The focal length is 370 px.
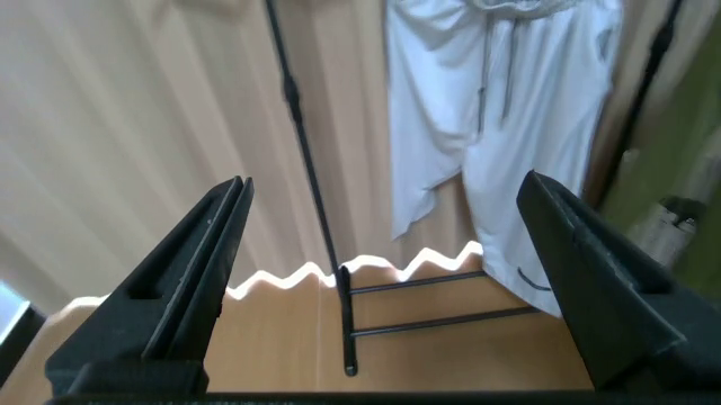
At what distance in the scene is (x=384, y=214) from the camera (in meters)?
1.21

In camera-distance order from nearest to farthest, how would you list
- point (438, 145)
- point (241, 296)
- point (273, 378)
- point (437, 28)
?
point (437, 28) < point (438, 145) < point (273, 378) < point (241, 296)

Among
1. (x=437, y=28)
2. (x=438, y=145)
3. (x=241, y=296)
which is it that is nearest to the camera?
(x=437, y=28)

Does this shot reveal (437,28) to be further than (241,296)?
No

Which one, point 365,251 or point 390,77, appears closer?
point 390,77

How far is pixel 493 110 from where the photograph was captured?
0.73 meters

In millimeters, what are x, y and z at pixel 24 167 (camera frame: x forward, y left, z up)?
(1024, 918, 102)

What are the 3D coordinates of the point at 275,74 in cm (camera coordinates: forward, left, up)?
(91.7, 19.8, 32.0)

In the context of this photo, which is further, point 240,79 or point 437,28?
point 240,79

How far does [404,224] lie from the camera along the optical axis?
1080 millimetres

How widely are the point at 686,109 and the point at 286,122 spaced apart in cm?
83.6

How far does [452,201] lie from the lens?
1133 millimetres

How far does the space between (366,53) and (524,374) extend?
3.177 feet

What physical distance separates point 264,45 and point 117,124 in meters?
0.42

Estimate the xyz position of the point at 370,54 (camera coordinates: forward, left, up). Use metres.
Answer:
(0.816, -0.032, 0.330)

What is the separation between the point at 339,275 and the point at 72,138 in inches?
31.57

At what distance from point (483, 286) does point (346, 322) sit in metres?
0.49

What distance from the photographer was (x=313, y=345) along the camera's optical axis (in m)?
1.22

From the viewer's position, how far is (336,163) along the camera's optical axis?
110.9cm

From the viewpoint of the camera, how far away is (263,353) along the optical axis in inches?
48.39

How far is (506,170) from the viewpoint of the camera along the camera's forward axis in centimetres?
78.5

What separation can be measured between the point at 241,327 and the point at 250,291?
0.470ft

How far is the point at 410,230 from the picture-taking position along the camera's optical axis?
122.9cm
